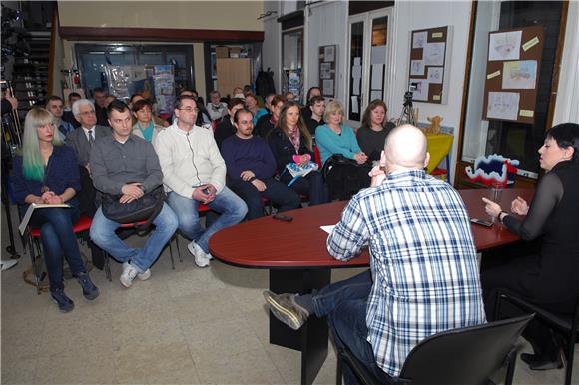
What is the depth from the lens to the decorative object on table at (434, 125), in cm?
557.8
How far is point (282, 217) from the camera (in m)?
2.475
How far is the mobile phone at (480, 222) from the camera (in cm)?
243.4
